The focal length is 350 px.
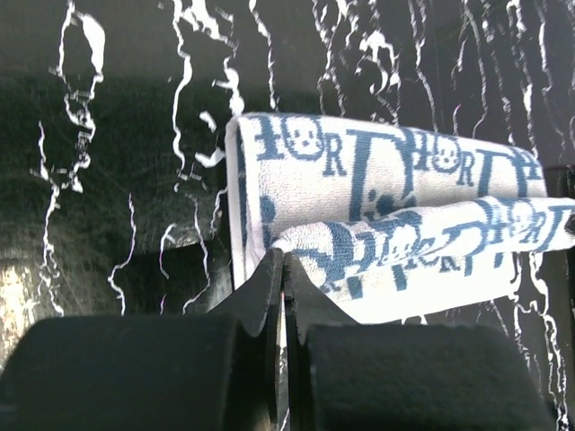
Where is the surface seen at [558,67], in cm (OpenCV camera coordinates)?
(28.5, -16.0, 36.6)

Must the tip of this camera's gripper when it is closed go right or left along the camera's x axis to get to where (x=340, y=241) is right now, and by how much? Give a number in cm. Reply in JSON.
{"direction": "right", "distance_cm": 2.6}

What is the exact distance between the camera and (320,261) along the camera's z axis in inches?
6.17

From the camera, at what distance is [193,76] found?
189 millimetres

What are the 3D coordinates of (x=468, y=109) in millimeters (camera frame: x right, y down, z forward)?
(153, -93, 295)

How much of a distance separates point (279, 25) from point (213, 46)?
47mm

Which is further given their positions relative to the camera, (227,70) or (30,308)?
(227,70)

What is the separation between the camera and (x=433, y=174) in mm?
229

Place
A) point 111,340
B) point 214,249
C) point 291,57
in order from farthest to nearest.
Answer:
1. point 291,57
2. point 214,249
3. point 111,340

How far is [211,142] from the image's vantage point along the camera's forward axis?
192 mm

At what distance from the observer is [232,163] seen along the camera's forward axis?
0.193 meters

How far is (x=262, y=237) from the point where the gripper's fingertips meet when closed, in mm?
27

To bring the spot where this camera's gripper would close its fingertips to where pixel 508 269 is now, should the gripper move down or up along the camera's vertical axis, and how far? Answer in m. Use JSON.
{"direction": "down", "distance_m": 0.025}

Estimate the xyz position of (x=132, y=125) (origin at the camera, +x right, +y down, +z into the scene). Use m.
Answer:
(-0.078, -0.047, 0.174)

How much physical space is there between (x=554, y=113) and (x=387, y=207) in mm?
280

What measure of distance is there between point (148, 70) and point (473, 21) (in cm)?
28.2

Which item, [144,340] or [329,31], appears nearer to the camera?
[144,340]

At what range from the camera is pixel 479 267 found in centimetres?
27.7

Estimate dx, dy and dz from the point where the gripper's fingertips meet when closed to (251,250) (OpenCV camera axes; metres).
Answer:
(-0.017, -0.003, 0.029)

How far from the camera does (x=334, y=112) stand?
23.1cm

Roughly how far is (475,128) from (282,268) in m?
0.259

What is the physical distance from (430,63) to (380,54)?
0.053 metres

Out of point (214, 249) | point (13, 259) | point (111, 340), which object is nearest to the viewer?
point (111, 340)

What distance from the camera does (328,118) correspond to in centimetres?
19.7

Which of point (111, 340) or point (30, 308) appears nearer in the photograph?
point (111, 340)

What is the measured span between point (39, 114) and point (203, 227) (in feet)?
0.297

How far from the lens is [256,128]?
17.4 centimetres
